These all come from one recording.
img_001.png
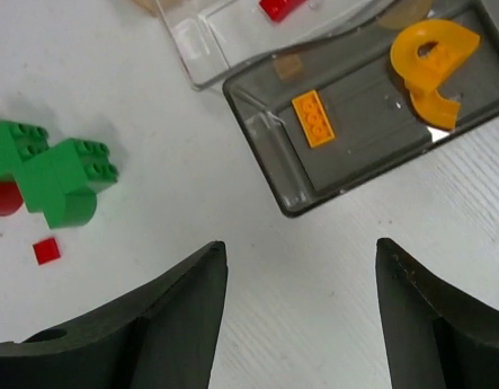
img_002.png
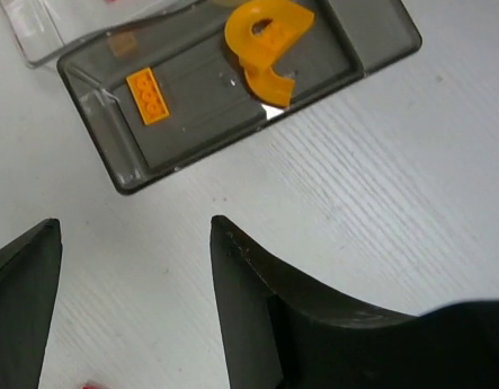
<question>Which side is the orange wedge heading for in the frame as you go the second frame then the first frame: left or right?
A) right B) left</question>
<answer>A) right</answer>
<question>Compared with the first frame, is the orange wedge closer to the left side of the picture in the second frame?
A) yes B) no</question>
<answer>A) yes</answer>
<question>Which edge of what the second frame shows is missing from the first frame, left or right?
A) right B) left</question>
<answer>A) right</answer>
